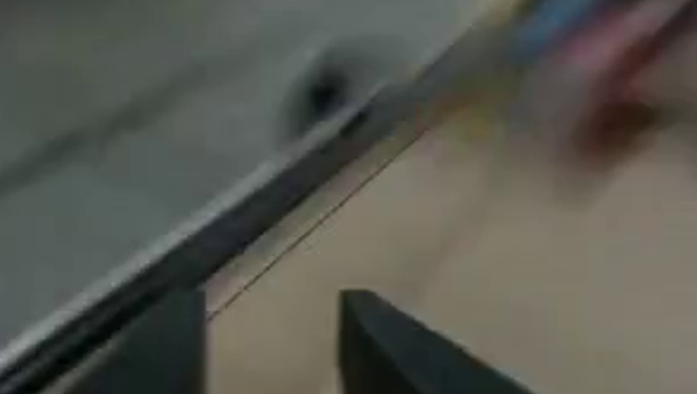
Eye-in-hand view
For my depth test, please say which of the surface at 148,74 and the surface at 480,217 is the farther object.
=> For the surface at 148,74 versus the surface at 480,217, the deeper object is the surface at 148,74.
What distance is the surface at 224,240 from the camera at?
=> The depth of the surface at 224,240 is 50.8 cm.
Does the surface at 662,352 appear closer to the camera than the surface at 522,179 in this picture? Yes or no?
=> yes
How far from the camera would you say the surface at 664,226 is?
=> The distance from the camera to the surface at 664,226 is 55.2 cm.
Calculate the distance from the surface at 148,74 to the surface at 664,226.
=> The surface at 148,74 and the surface at 664,226 are 182.0 cm apart.
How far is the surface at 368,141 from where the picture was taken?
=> The estimated depth of the surface at 368,141 from the camera is 60.5 cm.
